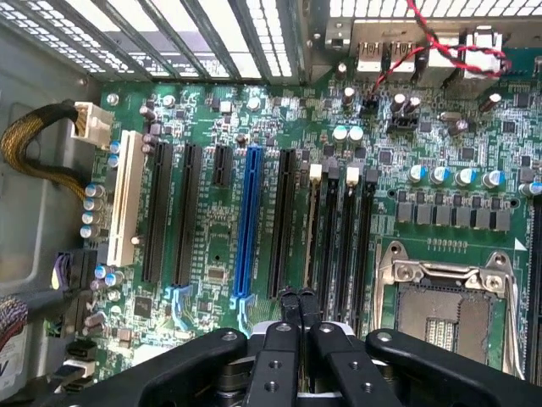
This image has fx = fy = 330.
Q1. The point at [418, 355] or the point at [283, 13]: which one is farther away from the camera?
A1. The point at [283, 13]

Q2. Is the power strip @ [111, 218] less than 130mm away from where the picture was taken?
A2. I don't see a power strip.

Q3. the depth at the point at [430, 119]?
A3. 195mm

